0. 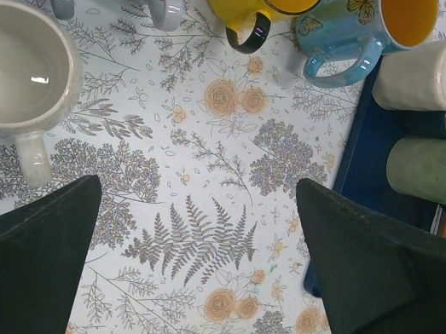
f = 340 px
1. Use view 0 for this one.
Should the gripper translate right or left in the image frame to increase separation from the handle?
Left
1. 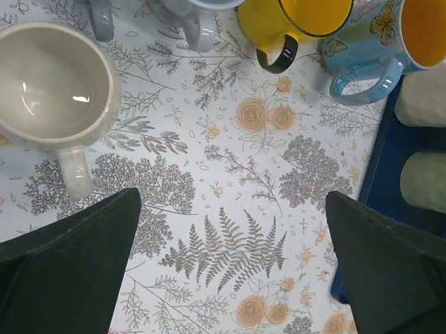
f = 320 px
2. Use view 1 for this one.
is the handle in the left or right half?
Left
